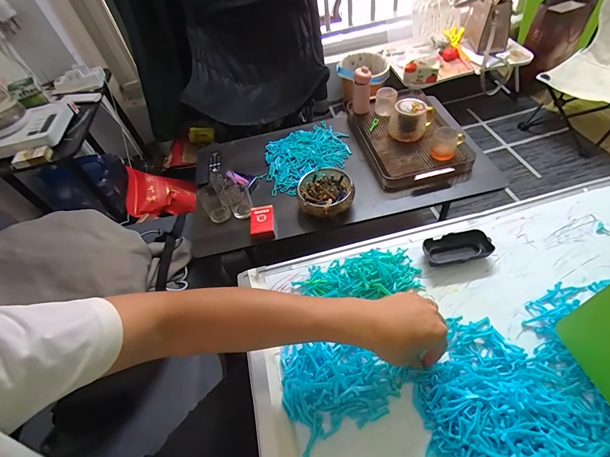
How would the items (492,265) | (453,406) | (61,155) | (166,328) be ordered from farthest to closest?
(61,155) > (492,265) > (453,406) > (166,328)

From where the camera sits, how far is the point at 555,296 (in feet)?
1.600

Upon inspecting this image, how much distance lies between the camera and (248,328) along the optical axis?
36.2 cm

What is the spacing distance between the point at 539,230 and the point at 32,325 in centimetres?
71.2

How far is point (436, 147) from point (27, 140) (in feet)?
3.943

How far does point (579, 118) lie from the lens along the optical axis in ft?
4.430

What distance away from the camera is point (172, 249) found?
84.3 cm

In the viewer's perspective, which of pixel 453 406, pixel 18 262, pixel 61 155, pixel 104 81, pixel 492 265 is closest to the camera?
pixel 453 406

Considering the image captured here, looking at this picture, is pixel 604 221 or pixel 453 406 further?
pixel 604 221

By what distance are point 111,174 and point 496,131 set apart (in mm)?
1684

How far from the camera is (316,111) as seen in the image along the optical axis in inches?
68.35

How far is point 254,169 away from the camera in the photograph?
0.990 m

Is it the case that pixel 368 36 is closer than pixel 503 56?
No

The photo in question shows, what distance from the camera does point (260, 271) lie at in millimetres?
568

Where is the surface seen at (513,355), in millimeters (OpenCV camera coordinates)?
(284, 173, 438)

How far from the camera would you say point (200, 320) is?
35.1 centimetres

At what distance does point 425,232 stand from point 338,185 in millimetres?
276

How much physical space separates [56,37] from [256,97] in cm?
96.6

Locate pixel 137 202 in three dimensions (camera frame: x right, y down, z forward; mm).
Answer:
(-662, -101, 1271)

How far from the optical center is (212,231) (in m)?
0.818

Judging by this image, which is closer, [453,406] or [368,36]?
[453,406]

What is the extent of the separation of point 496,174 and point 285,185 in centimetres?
54.4

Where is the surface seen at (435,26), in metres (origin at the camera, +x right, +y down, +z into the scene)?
(0.635, -0.984, 1.565)
